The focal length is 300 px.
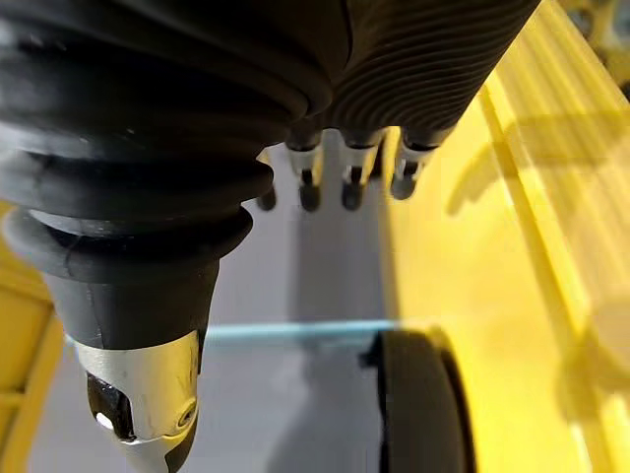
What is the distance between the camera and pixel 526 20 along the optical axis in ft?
0.234

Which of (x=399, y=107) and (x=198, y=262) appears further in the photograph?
(x=399, y=107)

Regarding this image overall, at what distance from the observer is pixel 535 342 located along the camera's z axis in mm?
148

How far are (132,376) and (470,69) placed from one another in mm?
113

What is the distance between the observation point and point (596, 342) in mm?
118

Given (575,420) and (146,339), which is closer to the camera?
(146,339)

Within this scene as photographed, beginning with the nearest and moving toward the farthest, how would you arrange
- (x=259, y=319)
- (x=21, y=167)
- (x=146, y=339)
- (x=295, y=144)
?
1. (x=21, y=167)
2. (x=146, y=339)
3. (x=295, y=144)
4. (x=259, y=319)

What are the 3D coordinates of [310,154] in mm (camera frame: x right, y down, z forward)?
(1, -39, 125)

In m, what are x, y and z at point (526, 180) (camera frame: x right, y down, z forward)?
(0.109, -0.033, 0.148)

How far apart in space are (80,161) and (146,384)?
55mm

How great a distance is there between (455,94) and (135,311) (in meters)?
0.096

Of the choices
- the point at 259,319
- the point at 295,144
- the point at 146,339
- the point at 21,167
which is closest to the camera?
the point at 21,167

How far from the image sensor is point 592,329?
120 mm

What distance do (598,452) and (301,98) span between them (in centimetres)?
15.5

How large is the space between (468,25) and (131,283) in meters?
0.087

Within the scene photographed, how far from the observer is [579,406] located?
11.8 centimetres

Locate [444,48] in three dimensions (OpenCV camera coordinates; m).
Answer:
(0.031, -0.045, 0.068)

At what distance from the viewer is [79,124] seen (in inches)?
1.73

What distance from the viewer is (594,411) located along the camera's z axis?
11.0 cm

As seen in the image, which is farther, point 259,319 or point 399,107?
point 259,319

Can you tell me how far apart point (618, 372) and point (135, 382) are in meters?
0.168

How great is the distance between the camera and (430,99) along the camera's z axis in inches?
3.21

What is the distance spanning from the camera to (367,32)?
0.061 m
